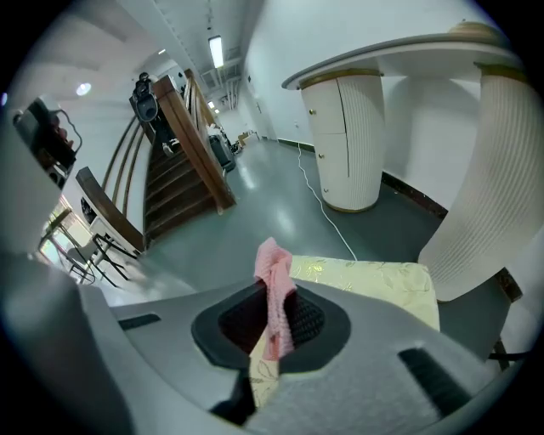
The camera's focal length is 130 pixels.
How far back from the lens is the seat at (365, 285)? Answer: 131 mm
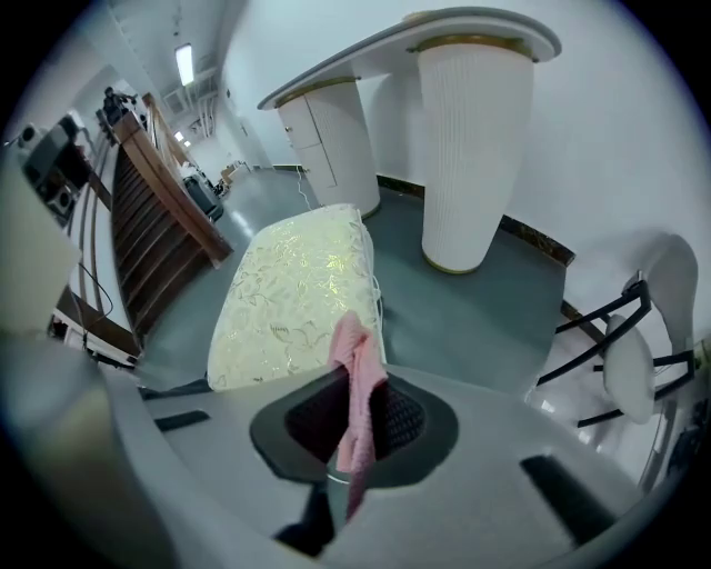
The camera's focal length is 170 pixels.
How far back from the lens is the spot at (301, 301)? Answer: 211 mm
